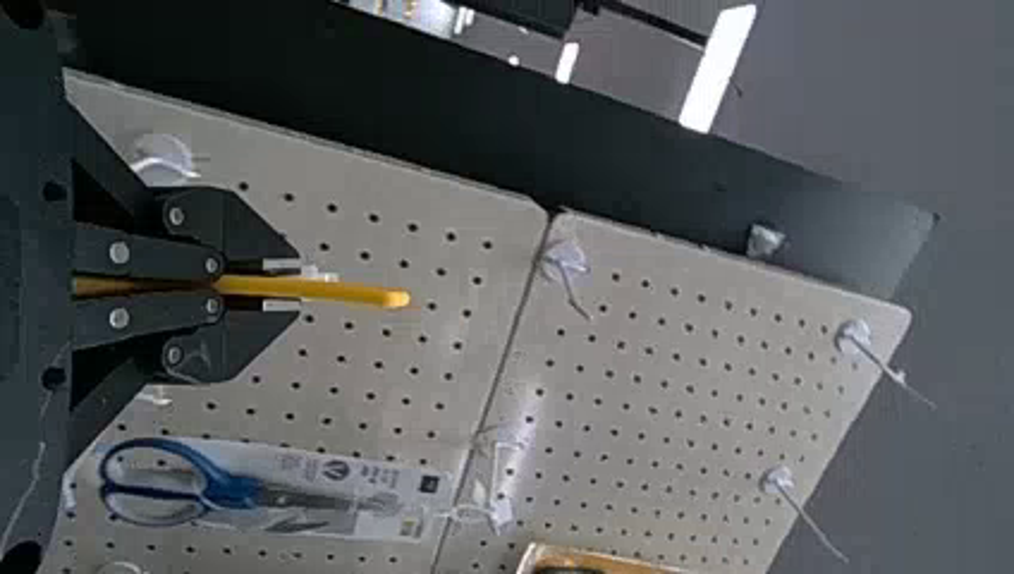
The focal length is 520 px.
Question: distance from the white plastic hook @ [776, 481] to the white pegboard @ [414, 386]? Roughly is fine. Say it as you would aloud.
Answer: Forty centimetres.

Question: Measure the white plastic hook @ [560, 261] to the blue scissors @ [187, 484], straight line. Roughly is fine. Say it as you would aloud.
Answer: Twenty-nine centimetres.

